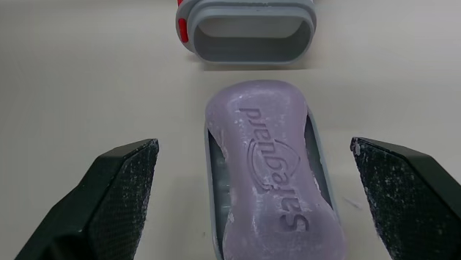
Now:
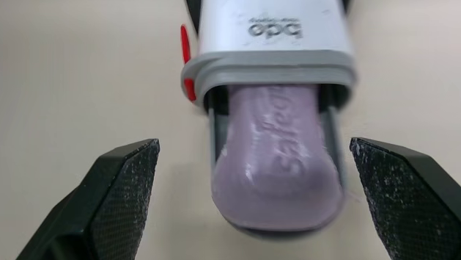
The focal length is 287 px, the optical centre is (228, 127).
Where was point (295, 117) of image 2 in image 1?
moved
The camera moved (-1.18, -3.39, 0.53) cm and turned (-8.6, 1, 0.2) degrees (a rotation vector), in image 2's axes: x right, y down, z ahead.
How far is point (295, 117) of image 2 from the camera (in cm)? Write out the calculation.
Match in image 1: it moved, so can't triangulate
Depth by eye ≈ 9.5 cm
